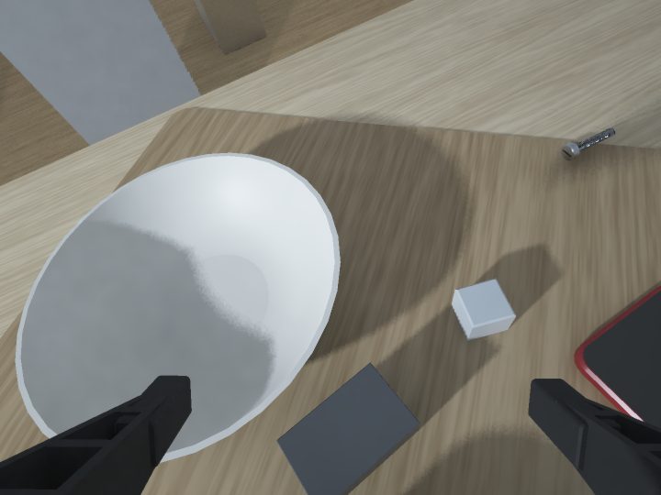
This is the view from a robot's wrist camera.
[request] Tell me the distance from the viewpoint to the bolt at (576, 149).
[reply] about 24.9 cm
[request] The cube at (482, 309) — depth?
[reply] about 19.2 cm
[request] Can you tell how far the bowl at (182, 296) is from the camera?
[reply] about 25.2 cm
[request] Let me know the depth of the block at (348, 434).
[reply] about 16.8 cm
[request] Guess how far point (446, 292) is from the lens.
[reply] about 22.4 cm
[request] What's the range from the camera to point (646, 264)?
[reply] about 21.2 cm
